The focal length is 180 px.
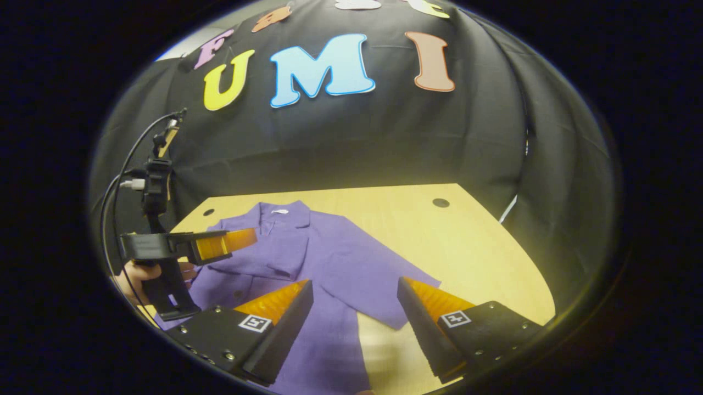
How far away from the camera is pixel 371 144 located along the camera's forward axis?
534 millimetres

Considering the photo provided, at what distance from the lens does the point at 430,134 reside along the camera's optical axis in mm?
503

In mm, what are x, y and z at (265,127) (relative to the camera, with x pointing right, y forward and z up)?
(-307, 515, 298)

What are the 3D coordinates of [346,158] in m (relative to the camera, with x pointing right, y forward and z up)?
(-0.019, 0.565, 0.162)

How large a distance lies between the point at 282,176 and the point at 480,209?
26.52 inches

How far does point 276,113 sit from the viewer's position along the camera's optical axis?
1.609 feet

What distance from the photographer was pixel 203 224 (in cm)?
45.6

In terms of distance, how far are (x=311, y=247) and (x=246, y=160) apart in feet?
1.62

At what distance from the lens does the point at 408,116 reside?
476mm

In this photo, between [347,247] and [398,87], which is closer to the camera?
[347,247]

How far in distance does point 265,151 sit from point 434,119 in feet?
1.96

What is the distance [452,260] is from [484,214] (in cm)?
22.7

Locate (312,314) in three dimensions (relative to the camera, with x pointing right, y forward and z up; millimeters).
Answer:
(-59, 205, -188)

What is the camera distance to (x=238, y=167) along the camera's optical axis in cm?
59.3

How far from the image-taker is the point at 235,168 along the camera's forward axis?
1.948ft

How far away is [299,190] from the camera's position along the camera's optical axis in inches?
25.09

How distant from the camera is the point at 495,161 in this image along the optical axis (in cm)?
46.9

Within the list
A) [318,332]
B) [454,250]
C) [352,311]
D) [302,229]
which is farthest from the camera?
[302,229]

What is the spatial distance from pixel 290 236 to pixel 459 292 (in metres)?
0.36

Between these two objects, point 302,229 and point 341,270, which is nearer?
point 341,270

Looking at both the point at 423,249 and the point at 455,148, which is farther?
the point at 455,148

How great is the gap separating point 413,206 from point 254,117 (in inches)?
25.06

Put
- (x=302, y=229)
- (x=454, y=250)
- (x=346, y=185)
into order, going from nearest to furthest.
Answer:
(x=454, y=250), (x=302, y=229), (x=346, y=185)
